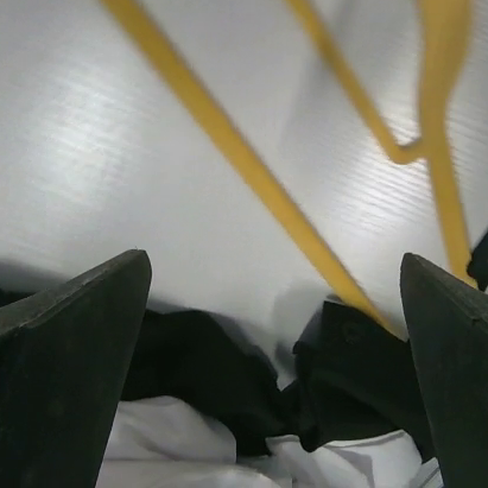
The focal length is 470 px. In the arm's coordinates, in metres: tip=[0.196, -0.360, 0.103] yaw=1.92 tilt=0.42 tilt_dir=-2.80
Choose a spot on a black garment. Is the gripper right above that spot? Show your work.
Black garment: pixel (355, 392)
Where the gripper would land: (297, 161)
Gap right in the image: about 0.031 m
Gap up in the image: about -0.122 m
Image right, in the arm's axes = (cos(yaw), sin(yaw)) = (cos(1.92), sin(1.92)) = (-0.342, 0.940)
Image up, in the arm's axes = (-sin(yaw), cos(yaw)) = (-0.940, -0.342)
Move = gap right * image right + gap up * image up = 0.031 * (-0.342, 0.940) + (-0.122) * (-0.940, -0.342) = (0.104, 0.071) m
New position = tip + move = (0.196, -0.360) + (0.104, 0.071) = (0.300, -0.289) m
Distance to move = sqrt(0.104^2 + 0.071^2) = 0.126 m
Lined up (within 0.02 m)? 0.126 >= 0.02, so no
